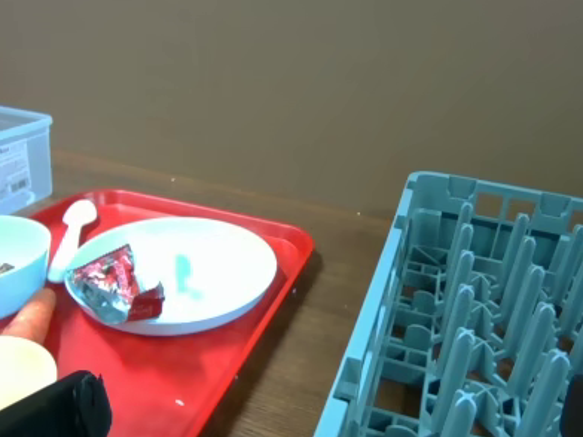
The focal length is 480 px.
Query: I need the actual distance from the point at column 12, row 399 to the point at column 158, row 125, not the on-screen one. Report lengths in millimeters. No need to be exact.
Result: 501
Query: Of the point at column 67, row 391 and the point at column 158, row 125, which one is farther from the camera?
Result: point at column 158, row 125
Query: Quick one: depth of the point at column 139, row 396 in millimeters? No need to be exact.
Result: 335
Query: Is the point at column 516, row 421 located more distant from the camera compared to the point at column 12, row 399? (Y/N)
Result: Y.
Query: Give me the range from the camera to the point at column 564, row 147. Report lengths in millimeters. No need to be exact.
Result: 525
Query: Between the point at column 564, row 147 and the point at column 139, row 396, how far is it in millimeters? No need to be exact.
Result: 498
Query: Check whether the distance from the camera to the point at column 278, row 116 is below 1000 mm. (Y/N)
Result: Y.
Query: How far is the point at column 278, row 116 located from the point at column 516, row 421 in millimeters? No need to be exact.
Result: 453
